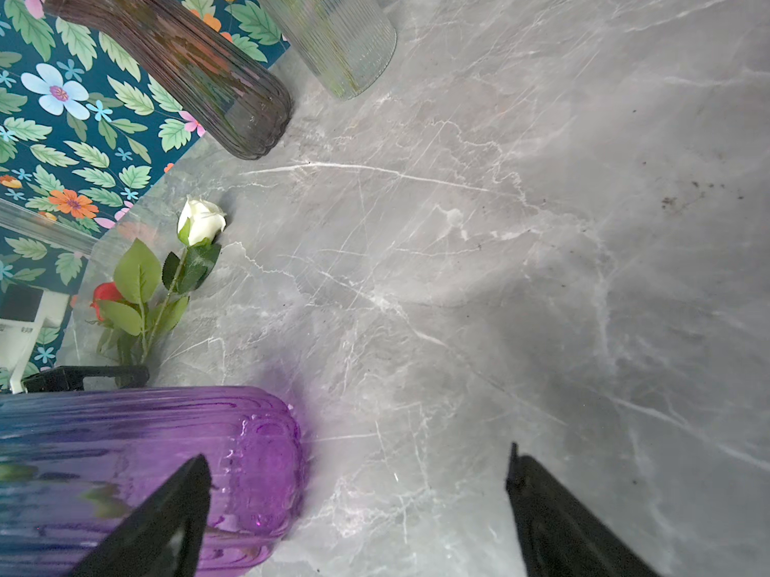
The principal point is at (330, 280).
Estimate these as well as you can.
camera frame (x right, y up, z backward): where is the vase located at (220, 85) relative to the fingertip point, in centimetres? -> -14.4, 23.9, -26.7
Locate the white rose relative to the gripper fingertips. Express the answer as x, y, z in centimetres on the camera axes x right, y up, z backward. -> -17.6, 11.8, -31.0
